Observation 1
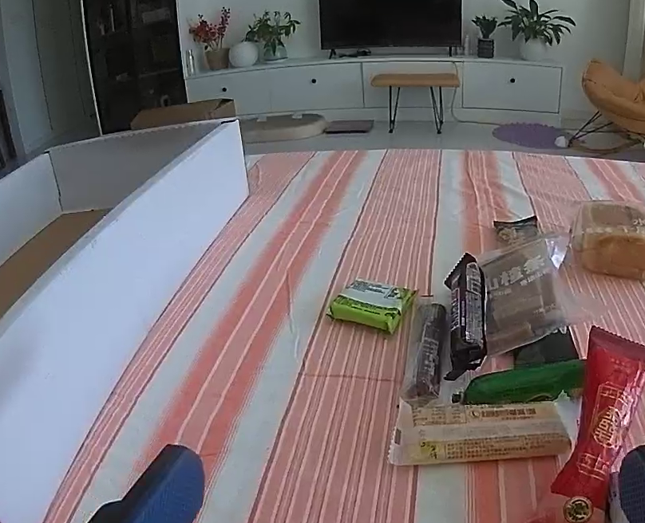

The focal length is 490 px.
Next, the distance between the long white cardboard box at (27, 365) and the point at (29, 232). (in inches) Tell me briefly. I get 16.6 in.
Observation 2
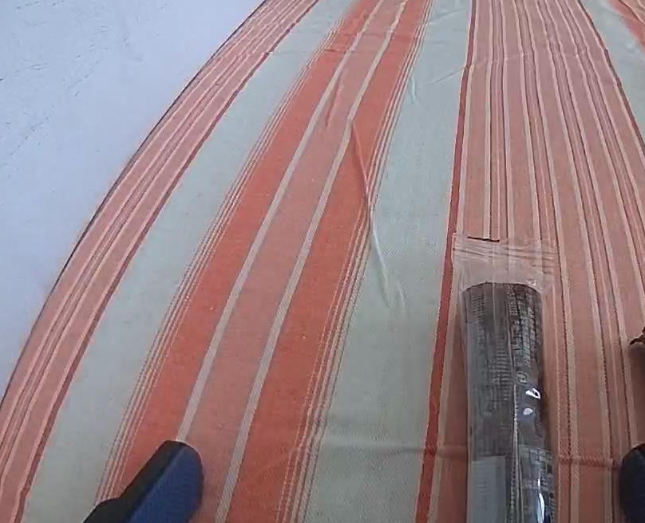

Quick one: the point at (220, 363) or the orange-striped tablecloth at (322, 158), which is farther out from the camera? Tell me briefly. It's the orange-striped tablecloth at (322, 158).
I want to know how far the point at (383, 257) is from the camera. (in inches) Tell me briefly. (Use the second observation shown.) 5.9 in.
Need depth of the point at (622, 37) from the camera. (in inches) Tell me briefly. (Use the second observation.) 9.9 in from the camera.
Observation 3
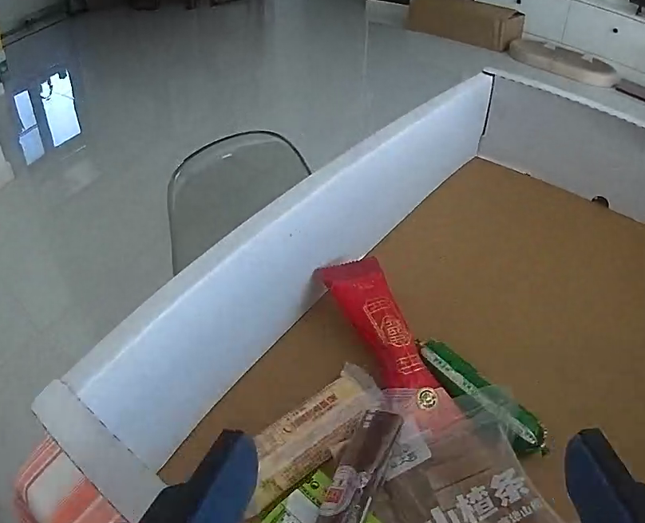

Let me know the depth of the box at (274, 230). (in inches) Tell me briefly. Its depth is about 10.5 in.
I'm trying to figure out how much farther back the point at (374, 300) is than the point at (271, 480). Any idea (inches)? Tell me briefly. My estimate is 3.0 in.
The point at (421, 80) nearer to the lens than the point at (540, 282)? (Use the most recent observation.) nope
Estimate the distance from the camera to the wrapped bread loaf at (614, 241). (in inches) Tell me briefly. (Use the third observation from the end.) It's about 14.3 in away.
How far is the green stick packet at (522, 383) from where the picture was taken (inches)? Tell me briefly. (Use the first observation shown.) The depth is 10.3 in.
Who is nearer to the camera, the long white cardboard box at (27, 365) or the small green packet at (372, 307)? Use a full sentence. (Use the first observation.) The long white cardboard box is closer to the camera.
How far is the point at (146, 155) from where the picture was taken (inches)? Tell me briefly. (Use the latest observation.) About 66.3 in.
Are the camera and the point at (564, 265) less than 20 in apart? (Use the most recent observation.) yep
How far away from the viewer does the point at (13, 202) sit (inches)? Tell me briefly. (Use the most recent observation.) The camera is 59.7 in from the point at (13, 202).
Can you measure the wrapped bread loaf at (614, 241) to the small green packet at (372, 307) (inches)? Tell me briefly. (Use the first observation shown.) 8.4 in or so.
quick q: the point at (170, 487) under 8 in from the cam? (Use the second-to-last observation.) yep
